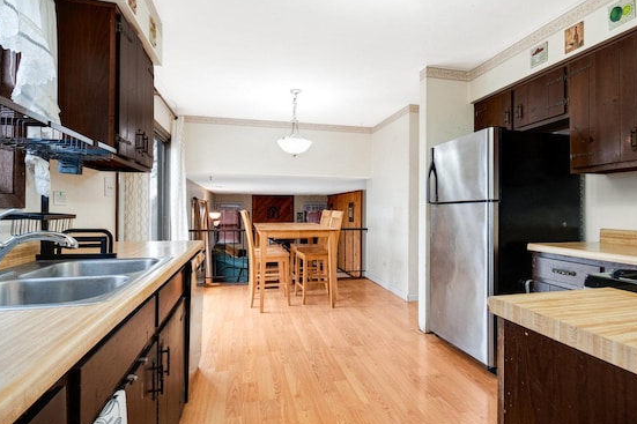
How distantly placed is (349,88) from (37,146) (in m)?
2.90

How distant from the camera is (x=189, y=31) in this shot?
2494 millimetres

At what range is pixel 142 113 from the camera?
6.86ft

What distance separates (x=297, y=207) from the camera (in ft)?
29.2

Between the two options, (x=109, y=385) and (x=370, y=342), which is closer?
(x=109, y=385)

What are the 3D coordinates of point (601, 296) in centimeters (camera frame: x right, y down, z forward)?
(67, 20, 80)

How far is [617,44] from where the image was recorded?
192 centimetres

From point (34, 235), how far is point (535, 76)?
3.05m

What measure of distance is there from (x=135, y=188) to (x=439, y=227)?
8.46ft

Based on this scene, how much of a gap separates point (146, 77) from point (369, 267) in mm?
3970

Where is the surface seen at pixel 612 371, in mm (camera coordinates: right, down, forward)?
(519, 282, 600)

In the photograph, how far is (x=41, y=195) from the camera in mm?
1561

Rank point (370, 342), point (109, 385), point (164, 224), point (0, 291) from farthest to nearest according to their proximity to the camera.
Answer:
point (164, 224) → point (370, 342) → point (0, 291) → point (109, 385)

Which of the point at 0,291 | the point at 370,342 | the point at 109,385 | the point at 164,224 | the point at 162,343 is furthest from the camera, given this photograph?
the point at 164,224

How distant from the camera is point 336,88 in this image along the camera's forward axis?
3.57 m

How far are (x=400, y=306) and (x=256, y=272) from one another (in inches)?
65.4

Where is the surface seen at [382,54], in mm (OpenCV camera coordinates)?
(530, -1304, 2800)

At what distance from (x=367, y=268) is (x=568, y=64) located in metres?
3.71

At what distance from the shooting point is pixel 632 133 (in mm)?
1832

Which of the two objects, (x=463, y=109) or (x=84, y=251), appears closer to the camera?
(x=84, y=251)

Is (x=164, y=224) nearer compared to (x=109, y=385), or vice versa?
(x=109, y=385)

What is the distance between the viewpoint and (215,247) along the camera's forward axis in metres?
6.36

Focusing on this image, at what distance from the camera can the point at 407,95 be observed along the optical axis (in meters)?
3.76
